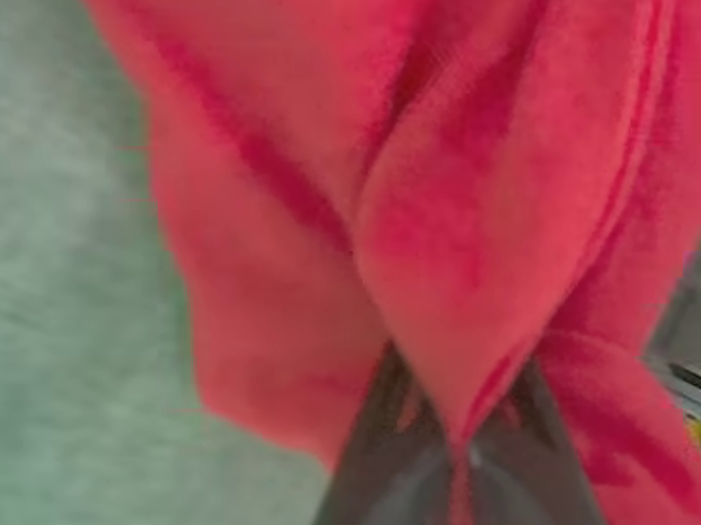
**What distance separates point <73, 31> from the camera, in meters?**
0.090

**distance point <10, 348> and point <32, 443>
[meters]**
0.014

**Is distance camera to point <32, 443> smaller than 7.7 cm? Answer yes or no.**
no

